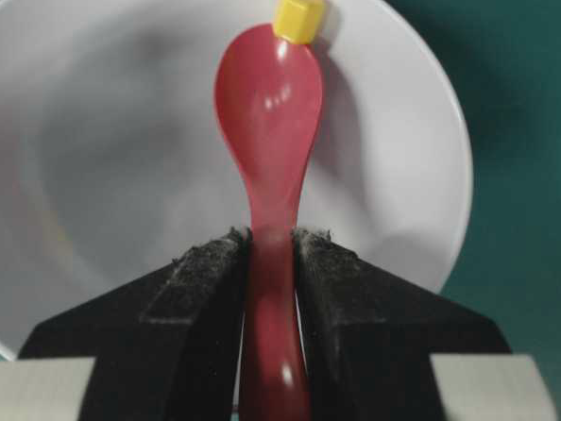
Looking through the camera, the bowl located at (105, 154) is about 22.4 cm away.
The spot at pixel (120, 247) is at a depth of 22.5 cm.
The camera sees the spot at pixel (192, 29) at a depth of 20.3 cm.
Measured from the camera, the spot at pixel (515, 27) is 22.3 cm away.
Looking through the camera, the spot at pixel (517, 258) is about 22.4 cm away.
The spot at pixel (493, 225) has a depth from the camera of 22.5 cm.
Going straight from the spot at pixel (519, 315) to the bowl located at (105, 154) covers 16.2 cm.
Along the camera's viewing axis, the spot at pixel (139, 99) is 21.9 cm out.
